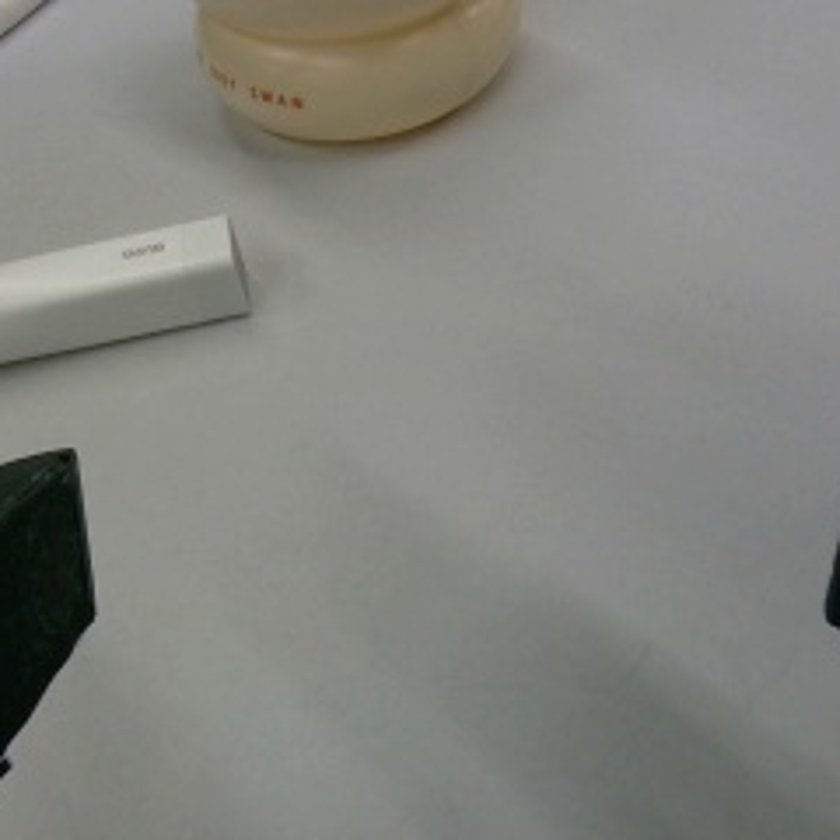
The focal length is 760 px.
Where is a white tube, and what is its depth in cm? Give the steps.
Location: (145, 285)
Opposite edges: (48, 257), (68, 349)
Span in the image = √((68 - 48)² + (349 - 257)²) = 94 px
Real span ≈ 2.3 cm
Distance from the camera = focal length × real span / span in the image = 760 × 2.3 / 94 = 18.6 cm
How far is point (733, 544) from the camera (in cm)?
14.7
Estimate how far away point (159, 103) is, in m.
0.260
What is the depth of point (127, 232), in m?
0.222
